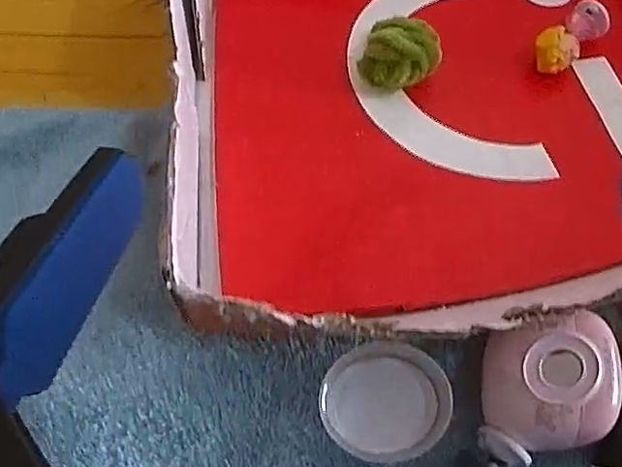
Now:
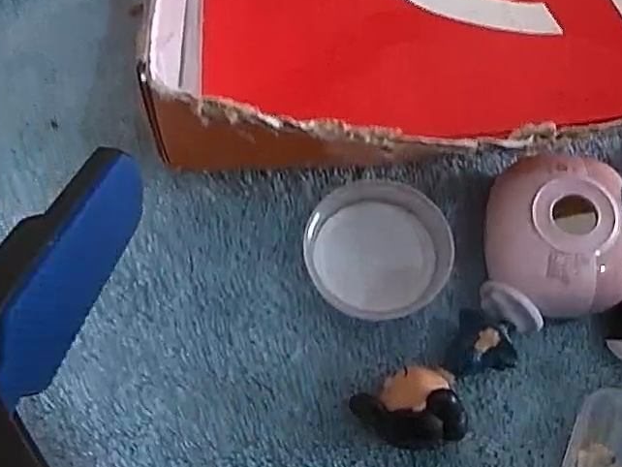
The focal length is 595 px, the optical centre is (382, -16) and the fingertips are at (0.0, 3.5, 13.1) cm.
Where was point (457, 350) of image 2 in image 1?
out of view
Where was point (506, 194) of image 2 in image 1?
[499, 352]
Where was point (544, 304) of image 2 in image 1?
[532, 445]
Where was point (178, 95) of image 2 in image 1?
[201, 297]
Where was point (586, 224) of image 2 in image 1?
[572, 375]
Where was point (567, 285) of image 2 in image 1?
[552, 430]
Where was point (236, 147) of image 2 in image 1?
[255, 326]
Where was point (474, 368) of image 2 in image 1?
out of view
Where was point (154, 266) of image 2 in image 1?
[186, 417]
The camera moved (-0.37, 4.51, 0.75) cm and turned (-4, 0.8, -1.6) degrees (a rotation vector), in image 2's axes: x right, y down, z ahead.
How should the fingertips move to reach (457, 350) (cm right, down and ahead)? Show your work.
Match in image 1: out of view, so can't triangulate
Depth by eye ~ 13.0 cm
Right of the camera ~ 1.9 cm
Down from the camera ~ 9.3 cm
From the fingertips = (right, down, depth) - fingertips = (1.9, 9.3, 13.0) - (0.0, 3.5, 13.1) = (1.9, 5.8, -0.1) cm
Would the fingertips close on that exact spot? no
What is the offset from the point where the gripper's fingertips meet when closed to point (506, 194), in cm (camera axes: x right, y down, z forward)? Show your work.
Match in image 1: (499, 352)
Lens distortion: too large to triangulate
Depth by eye ~ 16.1 cm
Right of the camera ~ 3.6 cm
Down from the camera ~ 6.0 cm
From the fingertips = (right, down, depth) - fingertips = (3.6, 6.0, 16.1) - (0.0, 3.5, 13.1) = (3.6, 2.5, 3.0) cm
Would the fingertips close on that exact spot? no
